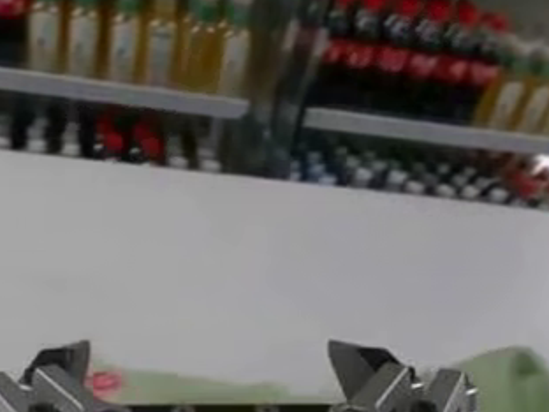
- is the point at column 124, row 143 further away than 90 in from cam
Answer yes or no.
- no
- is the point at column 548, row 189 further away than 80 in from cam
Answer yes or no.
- no
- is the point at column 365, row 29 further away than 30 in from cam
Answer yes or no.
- yes
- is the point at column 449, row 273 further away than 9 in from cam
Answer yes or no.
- yes
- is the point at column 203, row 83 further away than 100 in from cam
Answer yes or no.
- no
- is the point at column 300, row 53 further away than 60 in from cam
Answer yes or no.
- no
